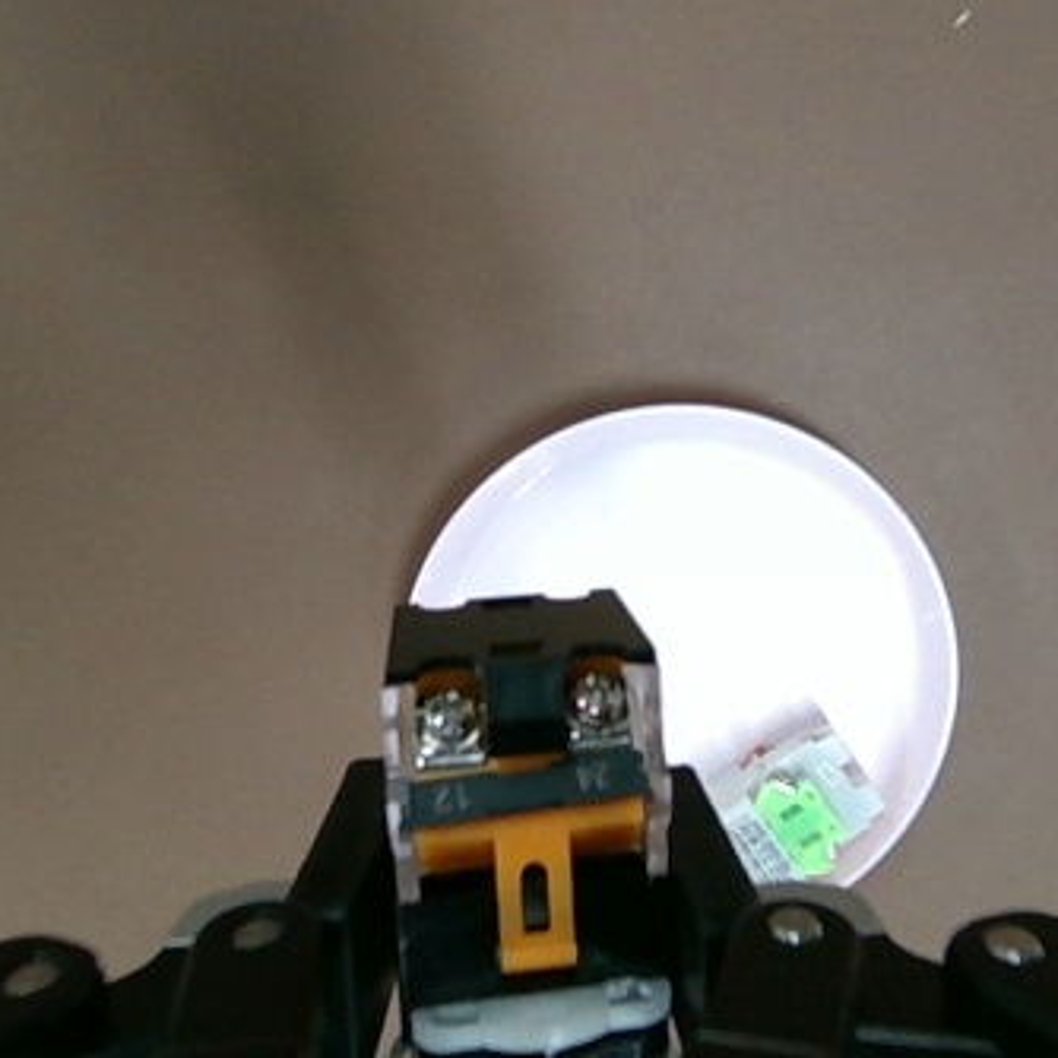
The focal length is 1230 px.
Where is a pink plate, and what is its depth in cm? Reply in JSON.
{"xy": [682, 568], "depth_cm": 41.0}
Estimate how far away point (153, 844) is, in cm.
42.4
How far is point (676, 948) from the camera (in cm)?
12.5
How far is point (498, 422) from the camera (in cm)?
40.9
